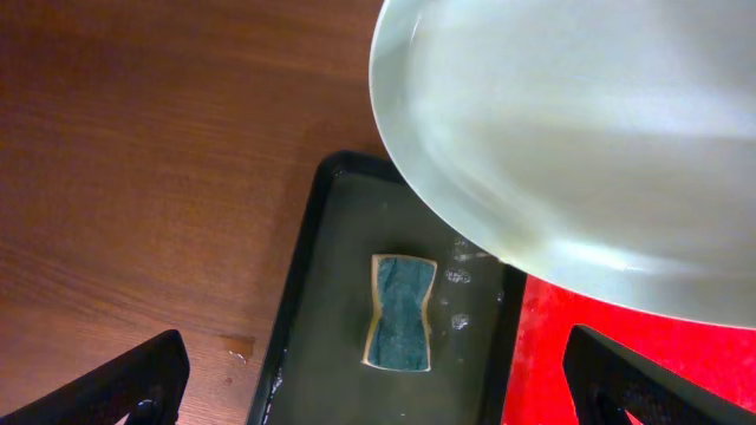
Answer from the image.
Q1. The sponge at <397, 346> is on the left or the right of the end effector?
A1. I'm going with right.

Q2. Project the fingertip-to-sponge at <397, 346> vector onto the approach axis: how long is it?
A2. 15.8 cm.

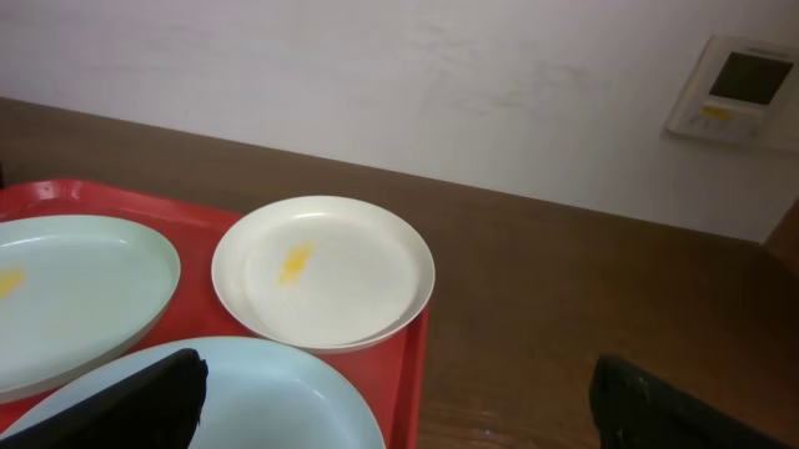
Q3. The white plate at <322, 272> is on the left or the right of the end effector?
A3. I'm going with left.

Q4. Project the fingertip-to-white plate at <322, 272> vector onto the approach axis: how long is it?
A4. 23.9 cm.

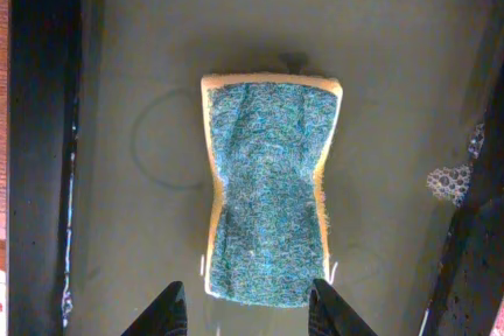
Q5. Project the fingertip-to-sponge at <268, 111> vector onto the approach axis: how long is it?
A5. 6.4 cm.

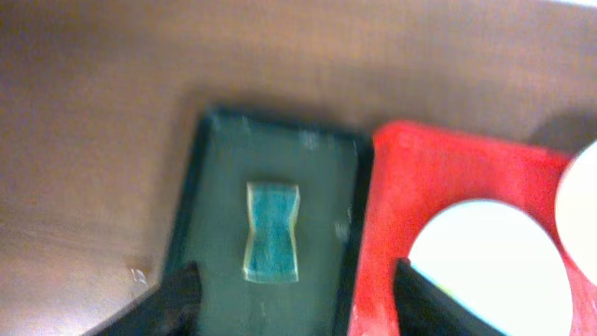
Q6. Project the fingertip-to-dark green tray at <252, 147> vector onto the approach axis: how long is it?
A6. 25.0 cm.

